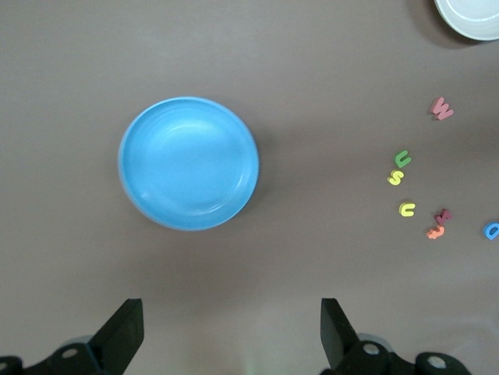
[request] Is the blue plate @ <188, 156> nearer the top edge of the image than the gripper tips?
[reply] yes
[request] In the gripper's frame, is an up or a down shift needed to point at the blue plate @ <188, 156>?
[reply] up
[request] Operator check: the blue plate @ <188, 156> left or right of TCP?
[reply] left
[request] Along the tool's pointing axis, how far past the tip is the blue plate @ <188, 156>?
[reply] 29.5 centimeters
